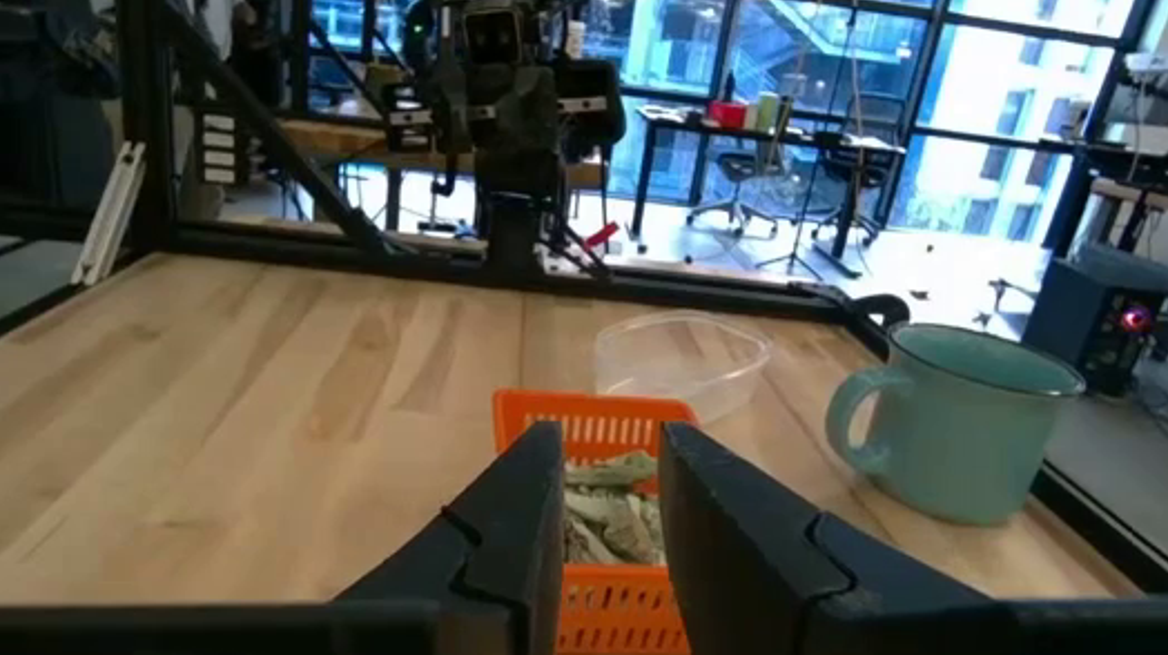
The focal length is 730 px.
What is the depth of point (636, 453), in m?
0.396
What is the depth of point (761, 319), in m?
0.769
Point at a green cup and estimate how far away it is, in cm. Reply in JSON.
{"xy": [975, 393], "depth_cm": 40.8}
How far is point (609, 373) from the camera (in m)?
0.579
